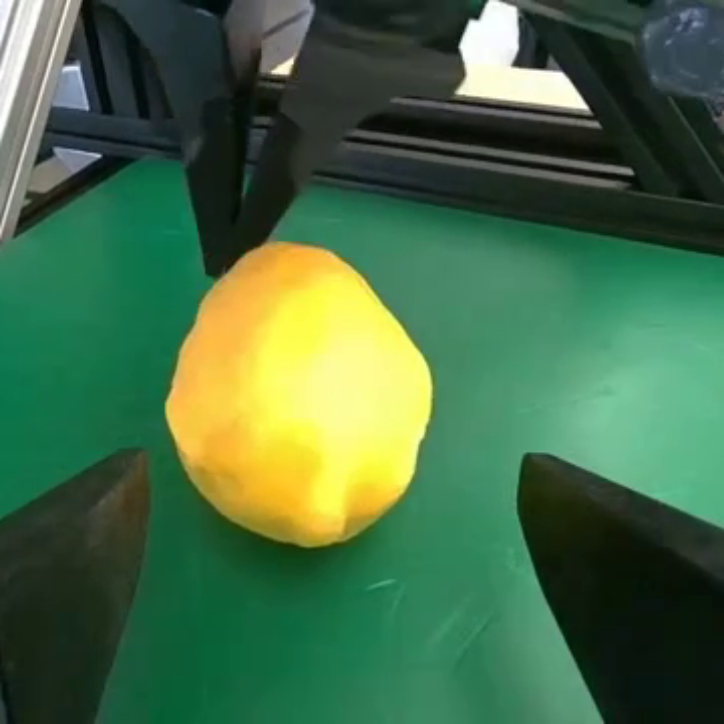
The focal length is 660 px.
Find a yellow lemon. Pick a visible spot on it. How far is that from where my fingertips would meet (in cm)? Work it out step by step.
Where the fingertips would meet: at (344, 476), depth ≈ 10.9 cm
Yellow lemon: at (302, 391), depth ≈ 11.1 cm
Forward = object depth − fingertip depth = 11.1 − 10.9 = 0.2 cm
Right of the fingertips ≈ -0.7 cm
Down from the fingertips ≈ -1.4 cm
Total distance = √(forward² + right² + down²) = √(0.2² + (-0.7)² + (-1.4)²) = 1.6 cm
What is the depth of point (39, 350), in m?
0.19
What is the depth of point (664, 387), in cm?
16.9
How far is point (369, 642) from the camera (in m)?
0.12
